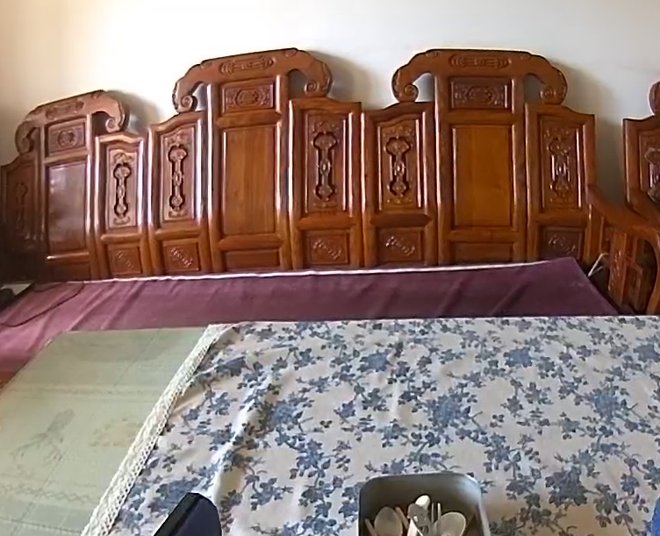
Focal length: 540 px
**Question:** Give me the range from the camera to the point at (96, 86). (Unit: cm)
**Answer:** Somewhere near 174.1 cm.

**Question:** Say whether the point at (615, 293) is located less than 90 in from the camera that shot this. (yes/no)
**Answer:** yes

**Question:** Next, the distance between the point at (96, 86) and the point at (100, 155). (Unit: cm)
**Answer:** They're about 25.7 cm apart.

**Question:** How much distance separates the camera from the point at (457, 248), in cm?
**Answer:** Somewhere near 158.6 cm.

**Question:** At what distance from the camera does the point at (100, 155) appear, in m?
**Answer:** Roughly 1.758 m.

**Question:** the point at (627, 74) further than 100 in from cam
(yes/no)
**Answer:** no

